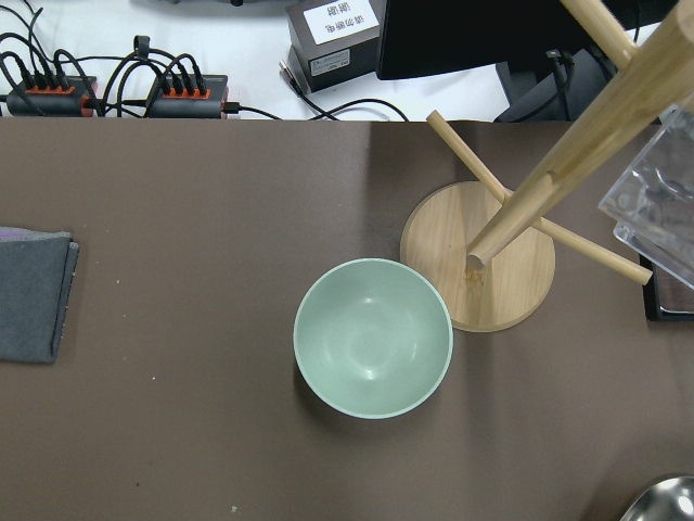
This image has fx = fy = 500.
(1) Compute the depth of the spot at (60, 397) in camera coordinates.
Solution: 46.7cm.
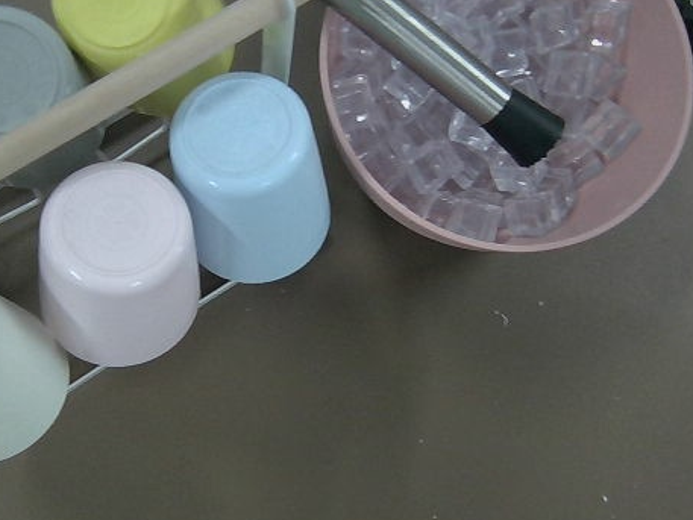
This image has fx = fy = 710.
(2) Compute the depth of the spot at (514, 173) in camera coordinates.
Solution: 41.4cm.
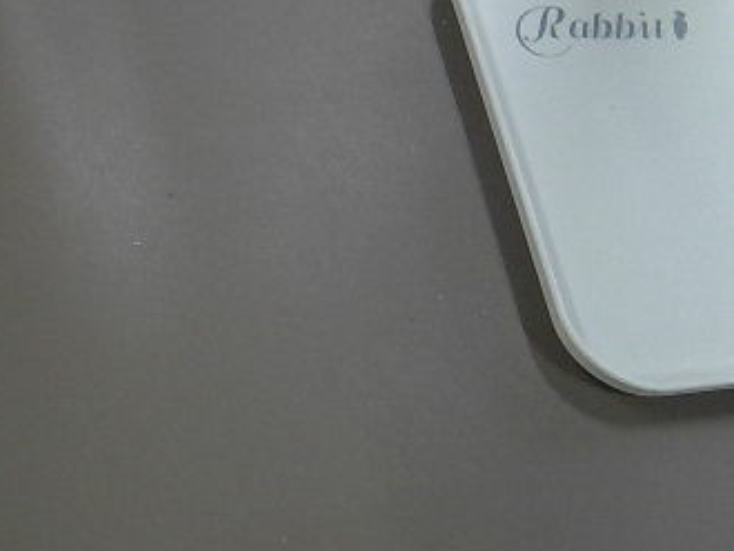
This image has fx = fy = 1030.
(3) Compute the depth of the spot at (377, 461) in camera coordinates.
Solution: 34.1cm.
